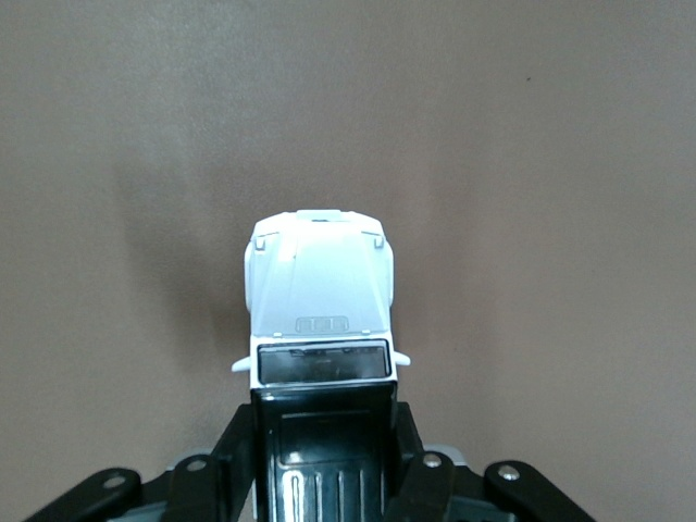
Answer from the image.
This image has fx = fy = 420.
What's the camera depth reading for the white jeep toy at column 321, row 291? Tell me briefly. Close to 133mm.
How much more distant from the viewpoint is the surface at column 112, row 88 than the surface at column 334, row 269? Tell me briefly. Looks like 22mm.
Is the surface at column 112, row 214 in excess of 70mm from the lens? yes
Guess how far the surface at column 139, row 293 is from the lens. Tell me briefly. Estimated at 163mm.
